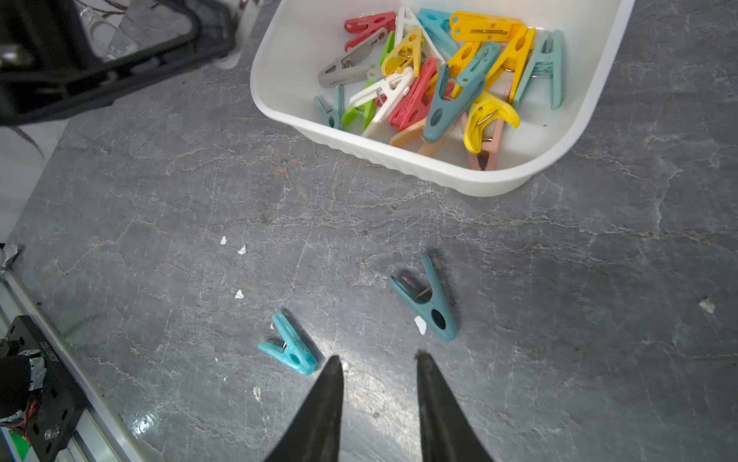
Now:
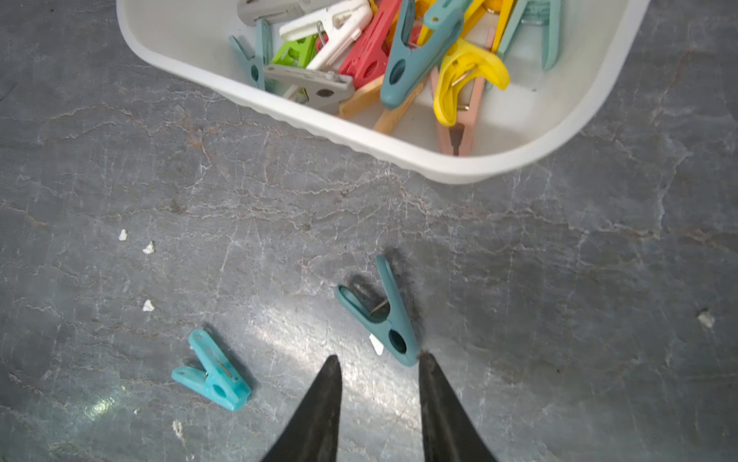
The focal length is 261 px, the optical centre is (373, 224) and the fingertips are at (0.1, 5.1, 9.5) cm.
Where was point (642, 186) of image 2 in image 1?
[640, 197]
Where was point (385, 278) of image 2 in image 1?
[429, 268]
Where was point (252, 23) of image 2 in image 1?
[328, 86]
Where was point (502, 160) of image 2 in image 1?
[516, 171]
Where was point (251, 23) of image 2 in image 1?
[327, 86]
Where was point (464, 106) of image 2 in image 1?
[488, 139]
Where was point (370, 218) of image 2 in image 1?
[415, 225]
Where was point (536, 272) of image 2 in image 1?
[553, 266]
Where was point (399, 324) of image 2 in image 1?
[440, 305]
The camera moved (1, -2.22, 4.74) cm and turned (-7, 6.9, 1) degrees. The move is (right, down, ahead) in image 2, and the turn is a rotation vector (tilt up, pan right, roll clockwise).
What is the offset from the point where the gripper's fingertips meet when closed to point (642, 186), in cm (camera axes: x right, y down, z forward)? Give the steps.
Match in image 1: (640, 197)
Lens distortion: small
Without the rotation = (640, 197) rotated by (7, -6.9, -1) degrees = (586, 165)
Disparity in x = 586 - 642 = -56 px
Pixels from centre = 586 - 373 = 213 px
Depth = (focal length × move right - pixels from centre × move ahead) / disparity = (261 × 1 - 213 × 4.74) / (-56) = (261 - 1009.62) / (-56) = -748.62 / (-56) = 13.4 cm
Right of the camera ≈ 13.8 cm
Down from the camera ≈ -1.8 cm
From the fingertips = (right, down, depth) - fingertips = (13.8, -1.8, 13.4) - (0.1, 5.1, 9.5) = (13.7, -6.9, 3.9) cm
Between the fingers? no
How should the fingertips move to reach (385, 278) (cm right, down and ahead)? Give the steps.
Match in image 1: (429, 268)
Lens distortion: small
Without the rotation = (429, 268) rotated by (7, -6.9, -1) degrees = (397, 234)
Disparity in y = 234 - 278 = -44 px
Pixels from centre = 234 - 224 = 10 px
Depth = (focal length × move down - pixels from centre × move ahead) / disparity = (261 × (-2.22) - 10 × 4.74) / (-44) = (-579.42 - 47.4) / (-44) = -626.82 / (-44) = 14.2 cm
Right of the camera ≈ 0.7 cm
Down from the camera ≈ 2.7 cm
From the fingertips = (right, down, depth) - fingertips = (0.7, 2.7, 14.2) - (0.1, 5.1, 9.5) = (0.6, -2.4, 4.7) cm
Between the fingers? no
